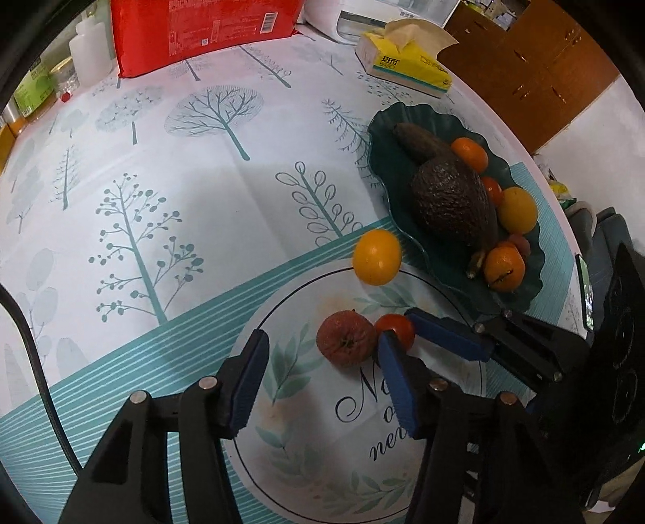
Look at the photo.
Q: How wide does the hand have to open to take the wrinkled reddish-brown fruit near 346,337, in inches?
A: 1.2
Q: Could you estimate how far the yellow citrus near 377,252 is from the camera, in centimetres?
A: 14.0
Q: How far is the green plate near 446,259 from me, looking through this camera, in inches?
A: 6.9
